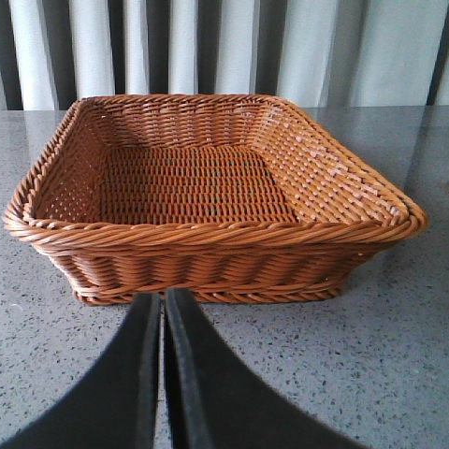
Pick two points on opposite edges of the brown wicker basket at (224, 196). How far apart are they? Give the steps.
True span ≈ 24.3 cm
Opposite edges: (10, 201), (404, 195)
Apparent span = √((404 − 10)² + (201 − 195)²) = 394 px
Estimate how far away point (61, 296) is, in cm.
30.4
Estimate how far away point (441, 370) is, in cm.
24.7
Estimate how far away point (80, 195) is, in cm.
38.5
